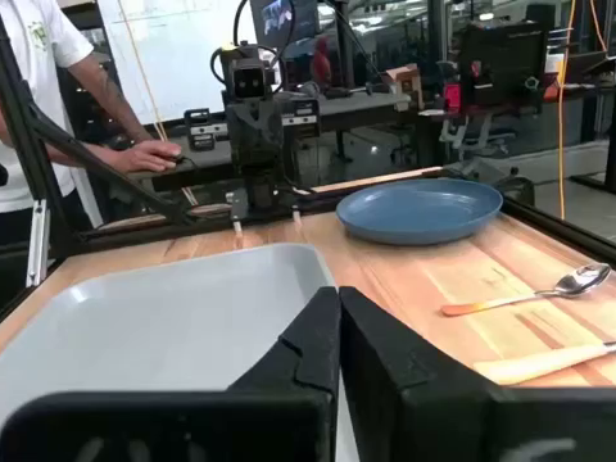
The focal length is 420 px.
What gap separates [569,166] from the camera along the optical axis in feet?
12.212

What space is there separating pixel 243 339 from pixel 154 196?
0.423 m

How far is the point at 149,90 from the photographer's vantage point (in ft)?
9.688

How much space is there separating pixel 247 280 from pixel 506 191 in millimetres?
442

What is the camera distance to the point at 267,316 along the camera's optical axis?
46.0 cm

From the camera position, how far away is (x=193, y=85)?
3023mm

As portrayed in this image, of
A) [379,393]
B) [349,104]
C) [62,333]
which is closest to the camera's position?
[379,393]

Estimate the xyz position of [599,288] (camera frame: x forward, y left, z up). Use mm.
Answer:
(428, -298, -58)

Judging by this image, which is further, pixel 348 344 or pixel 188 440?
pixel 348 344

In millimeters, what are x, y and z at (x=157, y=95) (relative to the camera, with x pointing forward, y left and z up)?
(3018, 1099, 986)

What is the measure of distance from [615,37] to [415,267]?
3072 mm

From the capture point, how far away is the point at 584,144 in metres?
4.158

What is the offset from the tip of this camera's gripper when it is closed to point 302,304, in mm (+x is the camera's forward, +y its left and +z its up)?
(366, 15, -65)

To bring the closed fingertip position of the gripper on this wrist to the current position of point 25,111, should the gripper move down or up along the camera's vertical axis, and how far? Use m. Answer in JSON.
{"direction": "up", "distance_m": 0.205}

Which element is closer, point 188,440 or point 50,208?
point 188,440

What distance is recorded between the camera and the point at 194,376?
0.382m

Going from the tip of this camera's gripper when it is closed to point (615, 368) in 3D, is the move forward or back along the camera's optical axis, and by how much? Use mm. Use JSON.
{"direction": "forward", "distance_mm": 215}

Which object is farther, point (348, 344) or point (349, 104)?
point (349, 104)

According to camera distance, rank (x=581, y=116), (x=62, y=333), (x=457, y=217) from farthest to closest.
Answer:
(x=581, y=116) > (x=457, y=217) > (x=62, y=333)

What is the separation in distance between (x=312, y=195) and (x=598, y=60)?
253.4 centimetres

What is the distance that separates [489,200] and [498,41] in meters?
1.918

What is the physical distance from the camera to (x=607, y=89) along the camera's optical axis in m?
2.496

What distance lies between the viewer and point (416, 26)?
3173 mm

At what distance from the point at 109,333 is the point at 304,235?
323 mm

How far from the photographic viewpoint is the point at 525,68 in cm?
224.8

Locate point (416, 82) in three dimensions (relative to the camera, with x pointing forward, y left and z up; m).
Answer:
(2.658, -0.686, 0.940)

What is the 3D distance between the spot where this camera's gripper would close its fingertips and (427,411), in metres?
0.060
